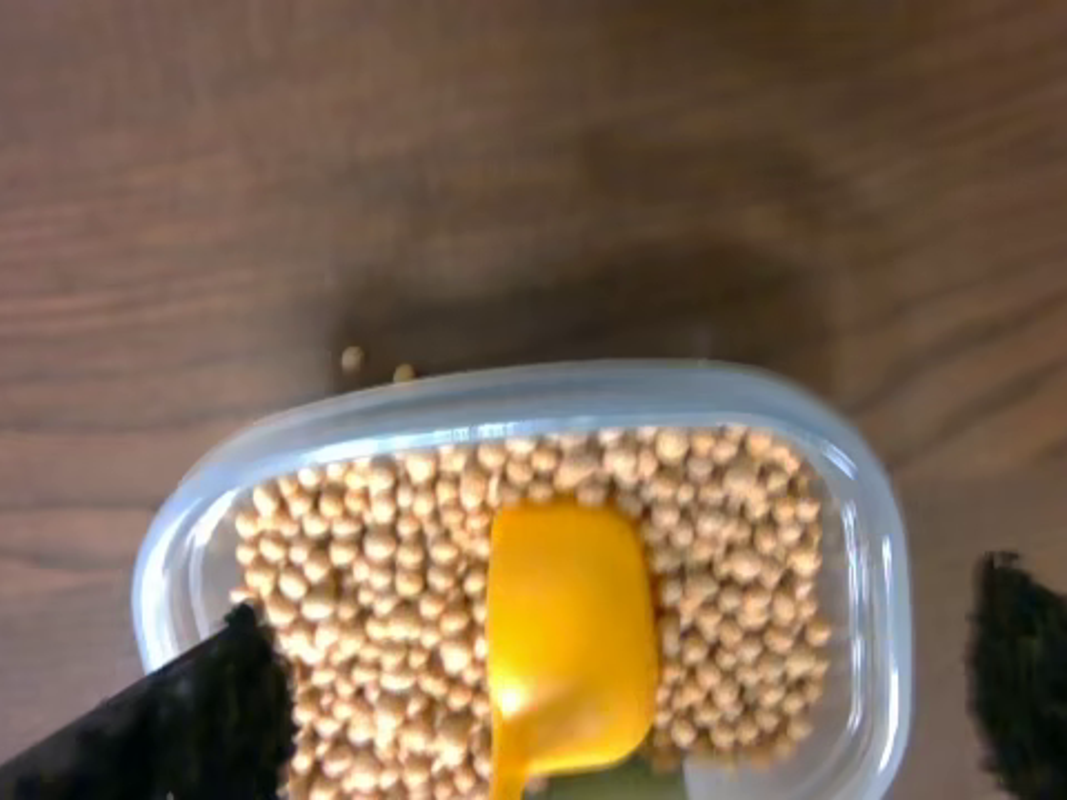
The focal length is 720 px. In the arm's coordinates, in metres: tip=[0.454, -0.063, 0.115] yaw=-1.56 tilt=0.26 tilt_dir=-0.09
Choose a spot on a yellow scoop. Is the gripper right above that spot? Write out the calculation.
Yellow scoop: pixel (572, 667)
Going straight down, the gripper lands at: (596, 501)
Gap right in the picture ≈ -0.004 m
Gap up in the picture ≈ -0.033 m
Picture right, in the arm's axes = (cos(yaw), sin(yaw)) = (cos(-1.56), sin(-1.56)) = (0.011, -1.000)
Picture up, in the arm's axes = (-sin(yaw), cos(yaw)) = (1.000, 0.011)
Move = gap right × picture right + gap up × picture up = -0.004 × (0.011, -1.000) + (-0.033) × (1.000, 0.011) = (-0.033, 0.004) m
New position = tip + move = (0.454, -0.063) + (-0.033, 0.004) = (0.421, -0.059) m
Length of the move = √((-0.033)² + 0.004²) = 0.033 m
Lined up (within 0.02 m)? 0.033 ≥ 0.02, so no
